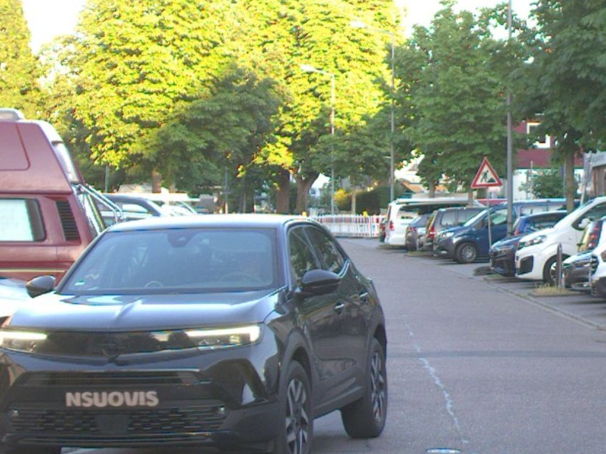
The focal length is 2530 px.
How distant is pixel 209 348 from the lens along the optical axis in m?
14.3

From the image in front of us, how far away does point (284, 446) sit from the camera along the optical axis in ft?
47.3

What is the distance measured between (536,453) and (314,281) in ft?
6.21

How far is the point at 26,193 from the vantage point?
81.3 feet

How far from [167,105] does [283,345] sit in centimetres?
6532

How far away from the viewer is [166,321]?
14.4m

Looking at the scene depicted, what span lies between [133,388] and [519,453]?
307cm

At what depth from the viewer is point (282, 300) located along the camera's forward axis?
48.9 feet

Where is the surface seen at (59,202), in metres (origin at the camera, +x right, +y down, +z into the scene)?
(-2.37, -0.24, 24.76)

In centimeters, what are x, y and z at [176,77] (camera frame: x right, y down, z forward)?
(-397, -465, 7979)

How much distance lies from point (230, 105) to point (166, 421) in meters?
65.1

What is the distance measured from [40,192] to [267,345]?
422 inches

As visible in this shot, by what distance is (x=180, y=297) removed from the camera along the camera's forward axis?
49.5 ft

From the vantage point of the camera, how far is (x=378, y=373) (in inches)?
636

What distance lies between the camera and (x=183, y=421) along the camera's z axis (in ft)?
46.6

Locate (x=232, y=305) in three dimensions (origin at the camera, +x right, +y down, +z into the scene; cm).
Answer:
(-41, 45, 1465)

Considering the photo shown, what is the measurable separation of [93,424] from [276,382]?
1079 mm

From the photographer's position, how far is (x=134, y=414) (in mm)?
14347
